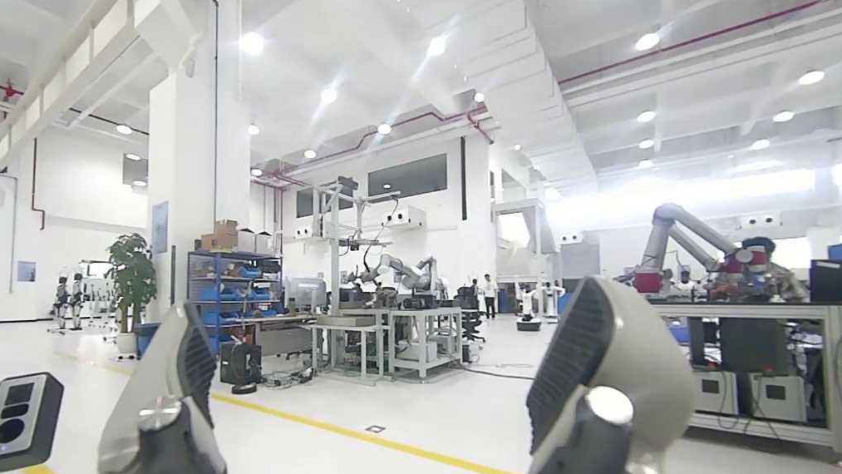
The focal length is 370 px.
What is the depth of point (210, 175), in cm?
508.3
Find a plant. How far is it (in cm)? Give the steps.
Pixel: (131, 272)
Opposite edges: (124, 236), (139, 318)
Apparent size = √((139 − 124)² + (318 − 236)²) = 83 px
Actual size ≈ 115.9 cm
Distance from the camera = focal length × actual size / apparent size = 370 × 115.9 / 83 = 516.7 cm
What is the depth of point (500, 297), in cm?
723.9
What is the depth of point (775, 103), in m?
5.784
